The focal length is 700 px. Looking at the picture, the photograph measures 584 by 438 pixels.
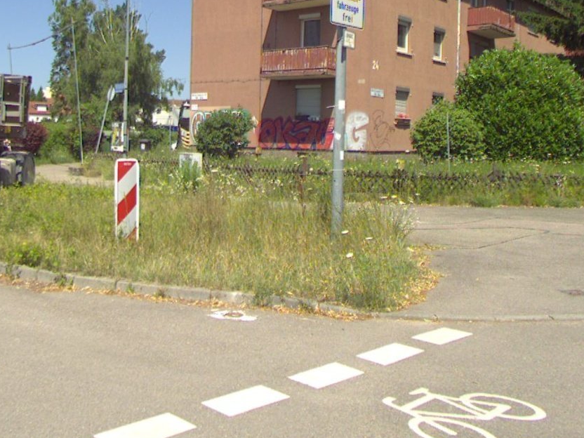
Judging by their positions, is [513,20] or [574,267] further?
[513,20]

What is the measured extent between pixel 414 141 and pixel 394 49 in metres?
5.35

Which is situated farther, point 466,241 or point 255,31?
point 255,31

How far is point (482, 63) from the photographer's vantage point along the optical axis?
2813cm

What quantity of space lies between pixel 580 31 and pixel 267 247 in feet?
95.5

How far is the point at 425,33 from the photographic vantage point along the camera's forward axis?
30.2m

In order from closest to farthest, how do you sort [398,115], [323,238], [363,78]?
[323,238] → [363,78] → [398,115]

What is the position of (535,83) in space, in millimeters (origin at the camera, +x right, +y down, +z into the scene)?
(8876, -4895, 27083)

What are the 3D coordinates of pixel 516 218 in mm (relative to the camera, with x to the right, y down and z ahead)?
(3851, -50, 12999)

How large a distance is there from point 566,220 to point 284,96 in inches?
672

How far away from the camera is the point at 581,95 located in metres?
28.3

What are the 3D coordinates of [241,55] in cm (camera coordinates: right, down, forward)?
(-214, -671, 2938)

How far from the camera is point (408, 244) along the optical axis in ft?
29.6

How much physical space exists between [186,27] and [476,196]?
19291 mm

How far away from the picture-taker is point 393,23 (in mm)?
30643

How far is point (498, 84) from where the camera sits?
27399 millimetres

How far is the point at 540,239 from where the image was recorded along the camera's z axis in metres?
10.2

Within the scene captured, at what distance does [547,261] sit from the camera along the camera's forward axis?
8.58 metres

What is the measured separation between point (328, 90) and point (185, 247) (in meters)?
20.7

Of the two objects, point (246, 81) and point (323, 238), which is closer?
point (323, 238)

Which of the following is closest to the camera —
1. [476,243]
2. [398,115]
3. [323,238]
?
[323,238]

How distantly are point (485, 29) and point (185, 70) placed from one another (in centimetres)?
1464

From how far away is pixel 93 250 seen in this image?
285 inches
